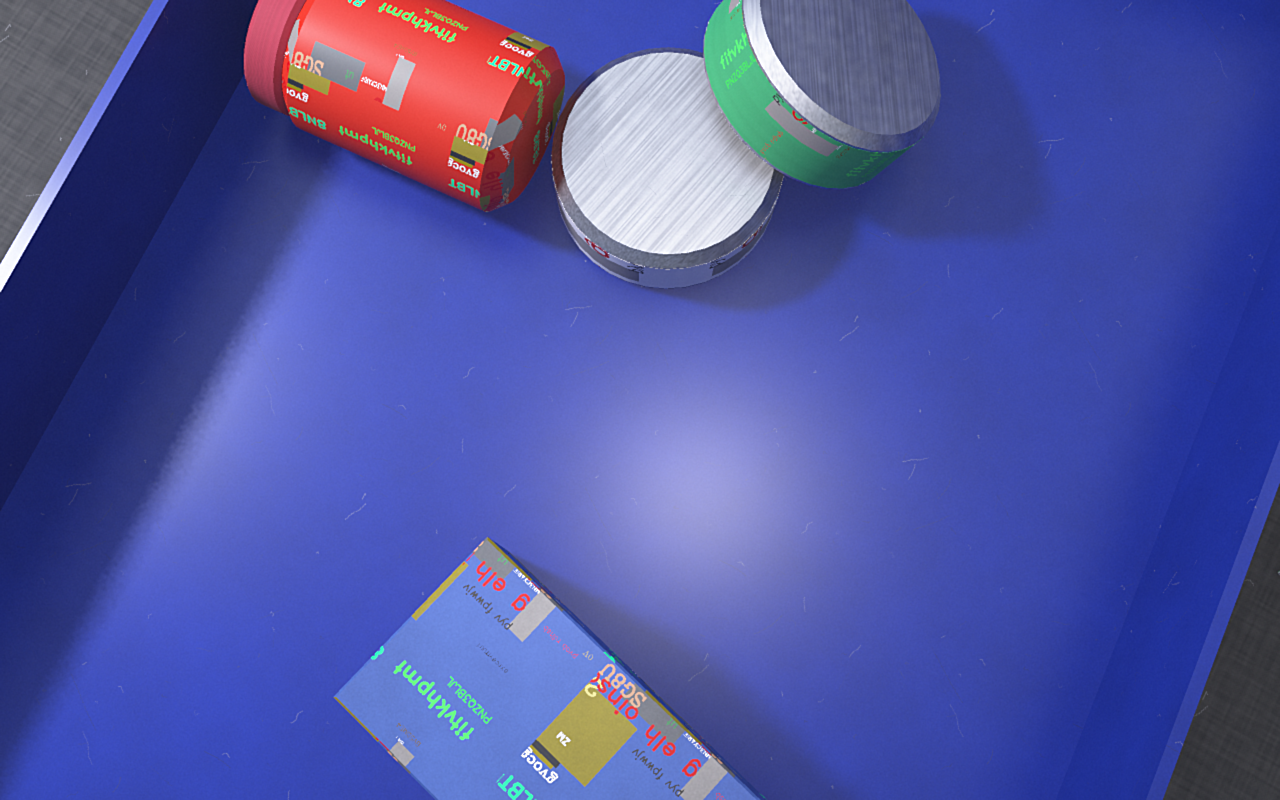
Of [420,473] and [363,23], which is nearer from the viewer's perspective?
[363,23]

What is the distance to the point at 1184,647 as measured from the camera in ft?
1.313

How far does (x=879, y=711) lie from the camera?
0.454 metres

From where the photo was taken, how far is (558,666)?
38.4 cm

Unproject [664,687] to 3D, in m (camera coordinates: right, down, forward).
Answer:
(0.009, 0.104, 0.455)

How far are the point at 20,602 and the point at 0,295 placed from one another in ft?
0.396

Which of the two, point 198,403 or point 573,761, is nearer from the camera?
point 573,761

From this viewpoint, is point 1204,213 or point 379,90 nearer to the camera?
point 379,90

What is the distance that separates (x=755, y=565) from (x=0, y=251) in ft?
1.027

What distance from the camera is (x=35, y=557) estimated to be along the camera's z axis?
46.2cm

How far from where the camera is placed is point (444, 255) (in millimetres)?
484

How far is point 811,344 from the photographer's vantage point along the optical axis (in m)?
0.479

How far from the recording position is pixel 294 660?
456 millimetres

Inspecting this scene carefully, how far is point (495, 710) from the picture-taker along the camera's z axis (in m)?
0.382

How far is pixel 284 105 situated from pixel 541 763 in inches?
9.91

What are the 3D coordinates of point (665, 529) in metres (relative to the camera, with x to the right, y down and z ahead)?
(0.009, 0.048, 0.465)

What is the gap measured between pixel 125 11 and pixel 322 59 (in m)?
0.126
